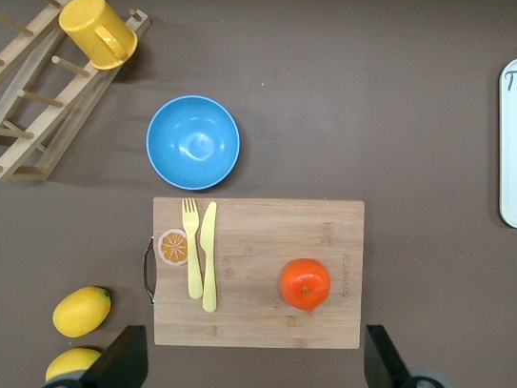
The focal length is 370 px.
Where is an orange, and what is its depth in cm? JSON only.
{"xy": [306, 284], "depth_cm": 52.3}
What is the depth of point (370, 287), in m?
0.59
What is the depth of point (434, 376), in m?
0.59
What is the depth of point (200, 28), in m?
0.57
